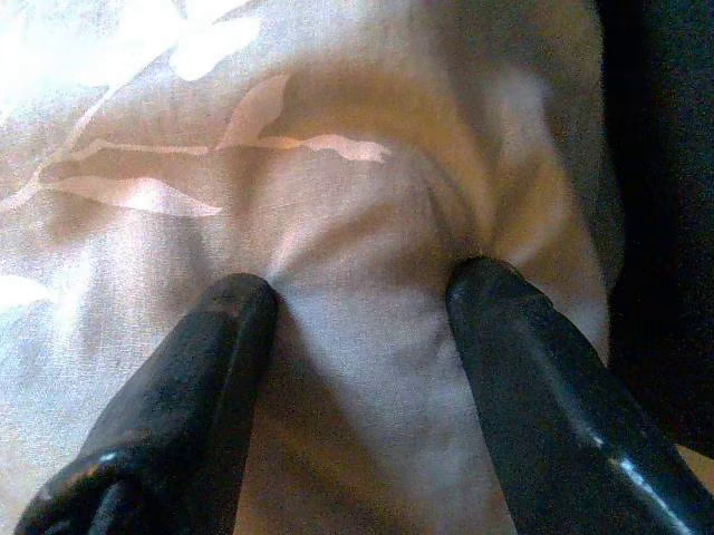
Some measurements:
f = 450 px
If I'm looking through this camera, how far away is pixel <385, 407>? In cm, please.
9.4
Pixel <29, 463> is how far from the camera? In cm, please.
9.5
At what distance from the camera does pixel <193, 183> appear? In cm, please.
9.3
